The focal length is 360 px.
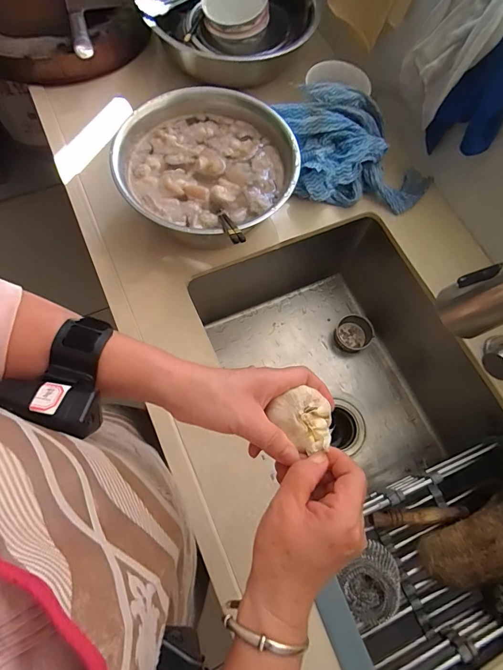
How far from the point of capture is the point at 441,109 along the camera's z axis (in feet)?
1.756

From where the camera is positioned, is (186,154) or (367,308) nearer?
(186,154)

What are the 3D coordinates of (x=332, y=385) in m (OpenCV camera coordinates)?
(0.162, 0.101, 0.724)

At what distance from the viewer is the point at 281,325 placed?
0.762 m

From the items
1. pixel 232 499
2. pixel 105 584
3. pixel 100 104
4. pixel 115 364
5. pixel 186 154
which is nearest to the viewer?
pixel 105 584

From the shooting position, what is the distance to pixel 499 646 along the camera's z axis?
43.1 centimetres

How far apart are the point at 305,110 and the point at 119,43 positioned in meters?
0.386

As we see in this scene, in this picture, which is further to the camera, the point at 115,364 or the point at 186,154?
the point at 186,154

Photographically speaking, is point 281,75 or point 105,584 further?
point 281,75

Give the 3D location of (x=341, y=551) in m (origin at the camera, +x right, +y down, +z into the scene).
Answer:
(0.059, 0.143, 0.240)

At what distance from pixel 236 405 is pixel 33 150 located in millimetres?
1616

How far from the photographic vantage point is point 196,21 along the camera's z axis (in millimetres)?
676

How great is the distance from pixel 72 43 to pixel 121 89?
9.7 cm

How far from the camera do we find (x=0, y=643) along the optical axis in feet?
0.466

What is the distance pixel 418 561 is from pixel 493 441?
7.97 inches

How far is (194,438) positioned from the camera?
479 millimetres

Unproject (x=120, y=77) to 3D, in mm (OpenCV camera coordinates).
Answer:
(-249, -489, 688)

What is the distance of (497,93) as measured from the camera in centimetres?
47.6

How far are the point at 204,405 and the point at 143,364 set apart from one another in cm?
5.8

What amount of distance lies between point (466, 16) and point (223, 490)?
690mm

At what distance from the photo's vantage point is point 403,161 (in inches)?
30.99

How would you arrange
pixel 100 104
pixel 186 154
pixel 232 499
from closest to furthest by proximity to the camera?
1. pixel 232 499
2. pixel 186 154
3. pixel 100 104

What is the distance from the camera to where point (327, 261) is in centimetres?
73.4
